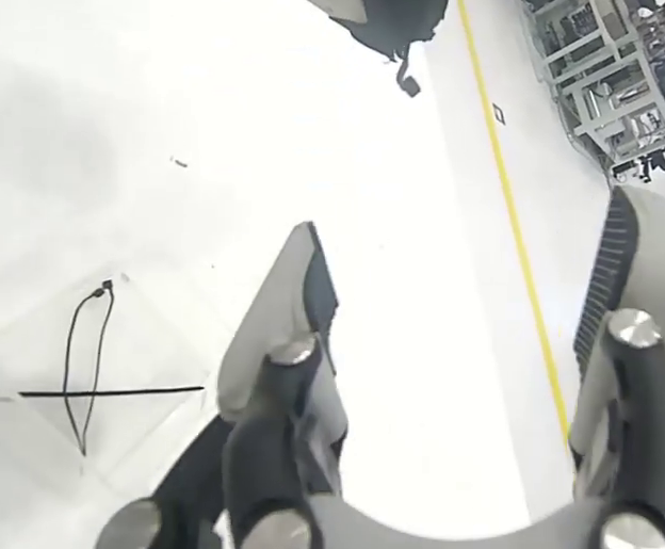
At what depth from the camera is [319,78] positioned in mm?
501

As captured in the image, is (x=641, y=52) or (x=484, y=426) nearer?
(x=484, y=426)

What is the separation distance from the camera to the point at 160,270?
34.4 centimetres

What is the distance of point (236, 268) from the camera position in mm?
380

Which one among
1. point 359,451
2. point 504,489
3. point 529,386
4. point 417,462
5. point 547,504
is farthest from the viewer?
point 529,386

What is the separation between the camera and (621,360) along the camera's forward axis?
0.239ft

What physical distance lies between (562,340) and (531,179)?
100.7 centimetres

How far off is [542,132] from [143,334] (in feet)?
11.212

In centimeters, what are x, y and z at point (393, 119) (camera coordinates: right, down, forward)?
(7.8, -19.3, 57.7)

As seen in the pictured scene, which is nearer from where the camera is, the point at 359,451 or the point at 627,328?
the point at 627,328

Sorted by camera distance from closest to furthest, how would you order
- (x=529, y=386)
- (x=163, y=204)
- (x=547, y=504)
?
(x=163, y=204)
(x=547, y=504)
(x=529, y=386)

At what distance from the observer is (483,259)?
6.780 ft

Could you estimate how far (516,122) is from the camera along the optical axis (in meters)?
2.827

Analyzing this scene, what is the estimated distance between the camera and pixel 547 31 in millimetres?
3816

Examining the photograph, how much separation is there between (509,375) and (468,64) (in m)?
1.772

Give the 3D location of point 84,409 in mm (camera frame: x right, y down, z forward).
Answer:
(-119, 66, 301)

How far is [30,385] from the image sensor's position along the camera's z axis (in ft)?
0.952

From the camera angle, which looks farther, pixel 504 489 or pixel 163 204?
pixel 504 489

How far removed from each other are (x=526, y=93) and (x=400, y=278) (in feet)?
10.653

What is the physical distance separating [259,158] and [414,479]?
309 millimetres

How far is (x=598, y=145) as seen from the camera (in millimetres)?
4098

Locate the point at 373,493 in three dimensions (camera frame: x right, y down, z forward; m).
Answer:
(0.039, 0.171, 0.406)

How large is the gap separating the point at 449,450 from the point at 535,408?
175.3cm
